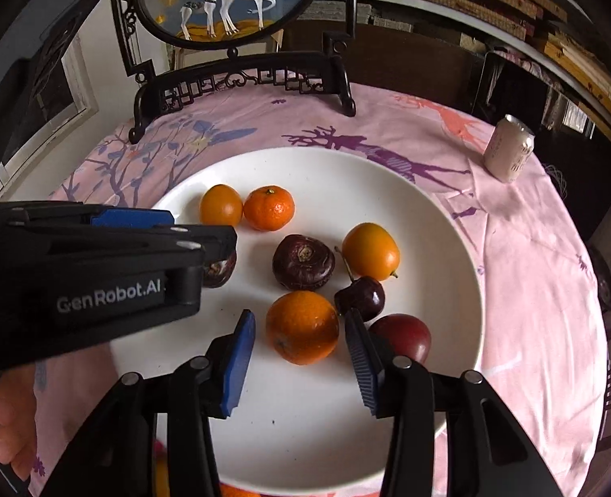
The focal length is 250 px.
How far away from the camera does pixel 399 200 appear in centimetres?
19.6

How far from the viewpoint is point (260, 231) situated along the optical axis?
195 mm

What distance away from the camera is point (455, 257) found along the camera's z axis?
0.517ft

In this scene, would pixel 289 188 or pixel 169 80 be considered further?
pixel 169 80

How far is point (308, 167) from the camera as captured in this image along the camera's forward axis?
217 mm

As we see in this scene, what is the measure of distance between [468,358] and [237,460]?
145 millimetres

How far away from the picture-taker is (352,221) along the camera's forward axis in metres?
0.20

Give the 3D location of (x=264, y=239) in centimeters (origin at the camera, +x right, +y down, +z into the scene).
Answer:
(-3.2, -0.7, 19.1)

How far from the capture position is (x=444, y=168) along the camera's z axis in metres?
0.27

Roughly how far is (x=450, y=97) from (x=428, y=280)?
98.8 cm

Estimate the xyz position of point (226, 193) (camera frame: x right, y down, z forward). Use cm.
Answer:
(-5.9, -4.2, 17.6)

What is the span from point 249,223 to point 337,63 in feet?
1.07

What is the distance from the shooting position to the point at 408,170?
0.833 feet

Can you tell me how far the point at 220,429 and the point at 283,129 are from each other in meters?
0.33

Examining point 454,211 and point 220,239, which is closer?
point 220,239

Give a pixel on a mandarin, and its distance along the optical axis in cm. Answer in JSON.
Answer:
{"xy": [302, 326], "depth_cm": 11.4}

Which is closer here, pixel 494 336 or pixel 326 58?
pixel 494 336

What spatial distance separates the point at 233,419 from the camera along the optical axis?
0.378 ft
